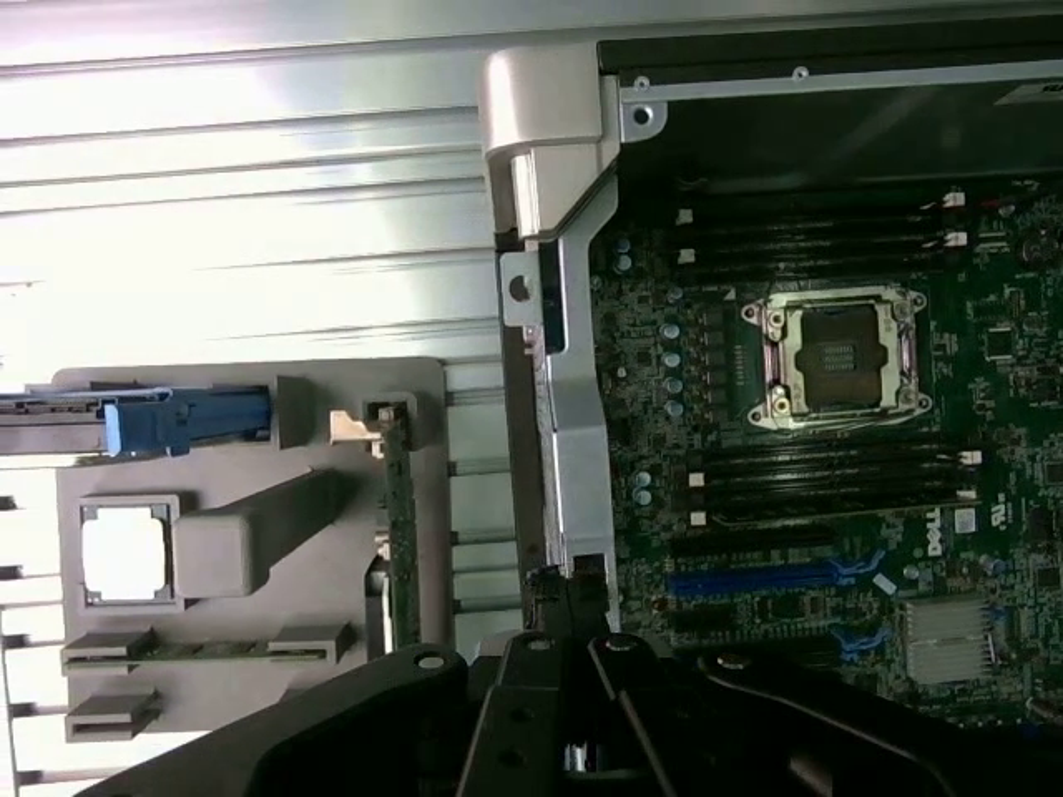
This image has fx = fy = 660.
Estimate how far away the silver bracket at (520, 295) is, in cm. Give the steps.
Actual span ≈ 2.4 cm
Endpoints: (519, 253), (522, 326)
Span in pixels = √((522 - 519)² + (326 - 253)²) = 73 px
Distance from the camera = focal length × actual span / span in pixels = 660 × 2.4 / 73 = 21.7 cm
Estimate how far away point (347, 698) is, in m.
0.091
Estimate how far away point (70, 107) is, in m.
0.362
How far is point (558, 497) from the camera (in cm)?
20.3
